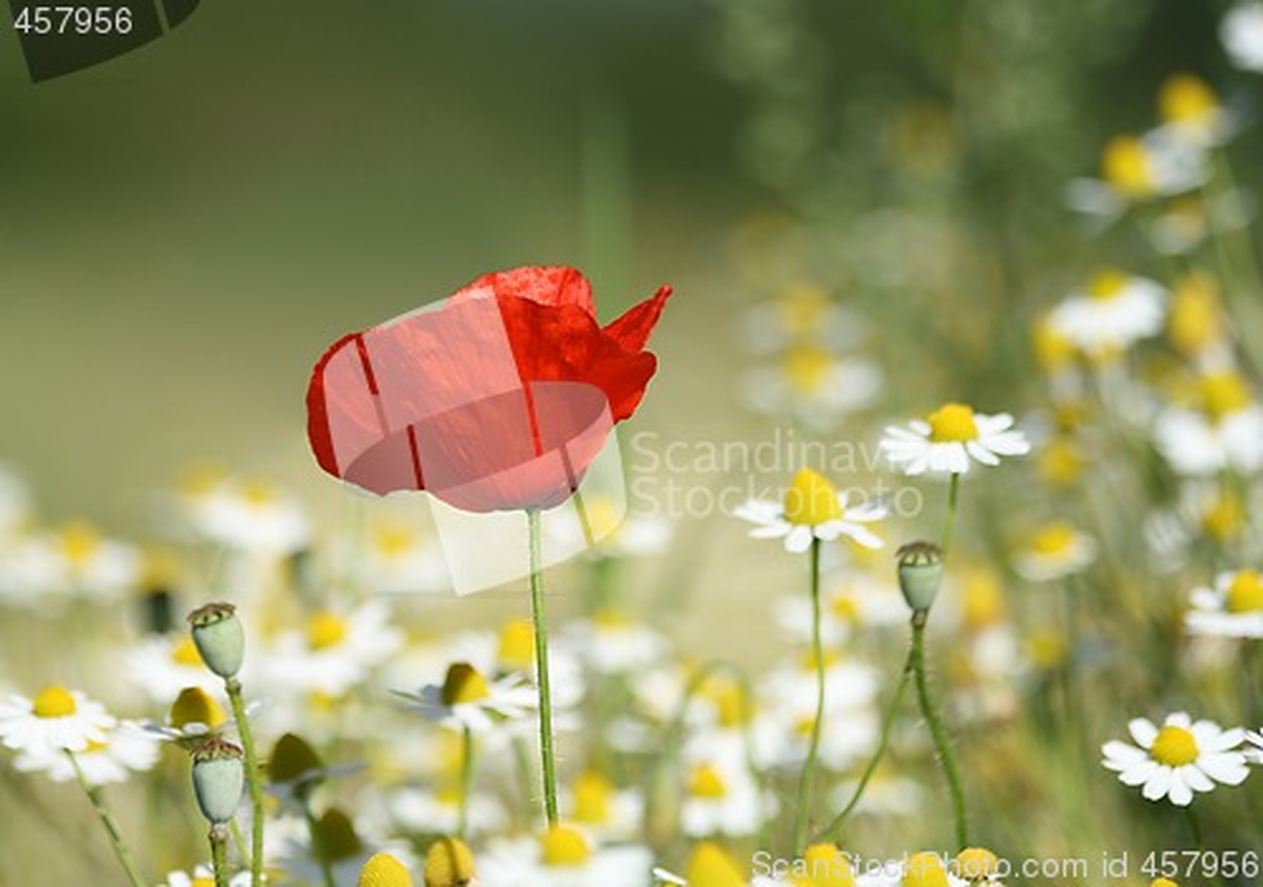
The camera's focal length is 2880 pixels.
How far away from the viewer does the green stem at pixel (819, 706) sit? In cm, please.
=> 50.3cm
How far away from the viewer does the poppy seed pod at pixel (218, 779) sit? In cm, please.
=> 46.3cm
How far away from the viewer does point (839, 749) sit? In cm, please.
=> 69.5cm
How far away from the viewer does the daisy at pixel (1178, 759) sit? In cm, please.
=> 51.5cm
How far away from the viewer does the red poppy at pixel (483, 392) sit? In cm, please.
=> 46.5cm
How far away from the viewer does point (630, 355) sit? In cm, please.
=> 46.3cm
